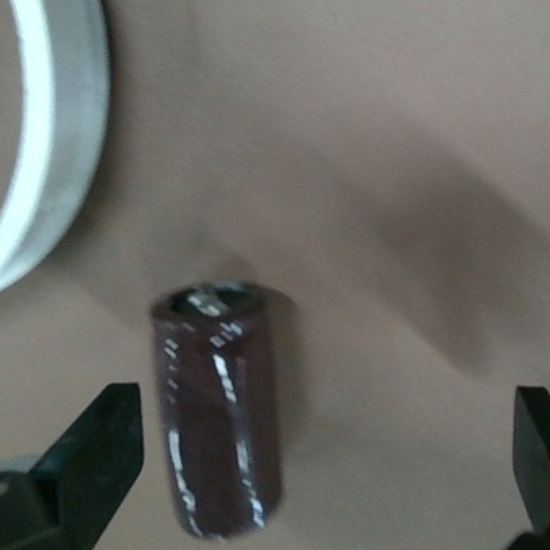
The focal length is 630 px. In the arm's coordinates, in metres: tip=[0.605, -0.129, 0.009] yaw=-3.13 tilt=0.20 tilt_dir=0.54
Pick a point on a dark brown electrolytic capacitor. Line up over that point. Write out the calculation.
Dark brown electrolytic capacitor: pixel (221, 412)
Spot straight below the gripper: (338, 396)
Gap right in the image ≈ -0.024 m
Gap up in the image ≈ 0.008 m (measured in the arm's xy plane; from this camera angle, the point appears below the landing spot)
Image right, in the arm's axes = (cos(yaw), sin(yaw)) = (cos(-3.13), sin(-3.13)) = (-1.000, -0.012)
Image up, in the arm's axes = (-sin(yaw), cos(yaw)) = (0.012, -1.000)
Move = gap right * image right + gap up * image up = -0.024 * (-1.000, -0.012) + 0.008 * (0.012, -1.000) = (0.024, -0.008) m
Goal = tip + move = (0.605, -0.129) + (0.024, -0.008) = (0.629, -0.137) m
Distance to move = sqrt(0.024^2 + (-0.008)^2) = 0.025 m
Lined up before moving (within 0.02 m)? 0.025 >= 0.02, so no
